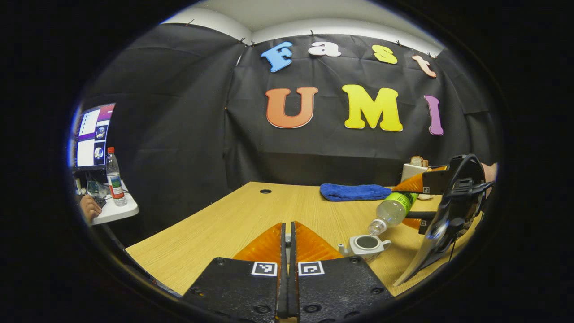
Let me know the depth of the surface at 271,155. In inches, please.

31.7 in.

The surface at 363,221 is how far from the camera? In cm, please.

34.5 cm.

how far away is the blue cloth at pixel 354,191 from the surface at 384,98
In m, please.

0.623 m.

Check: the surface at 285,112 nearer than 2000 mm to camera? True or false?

True.

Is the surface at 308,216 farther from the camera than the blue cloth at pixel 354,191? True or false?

False.

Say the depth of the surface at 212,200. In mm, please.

763 mm.

